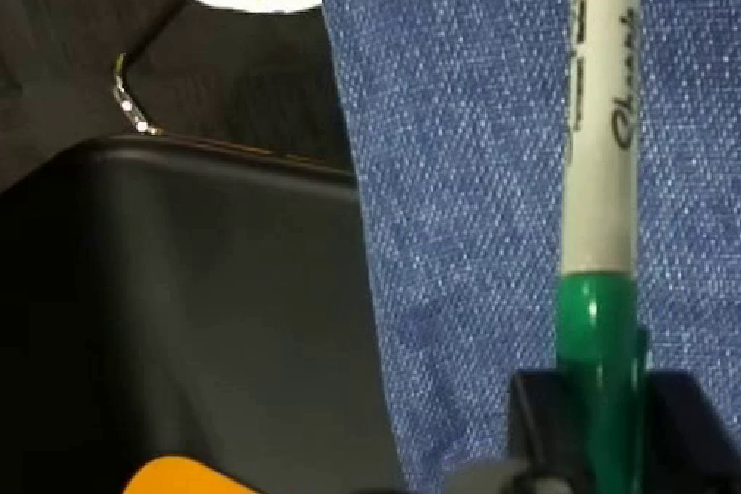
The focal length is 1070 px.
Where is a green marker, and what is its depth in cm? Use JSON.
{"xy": [595, 310], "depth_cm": 16.5}
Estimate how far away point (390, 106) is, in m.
0.469
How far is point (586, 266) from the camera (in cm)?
16.7
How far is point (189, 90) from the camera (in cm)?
144.9
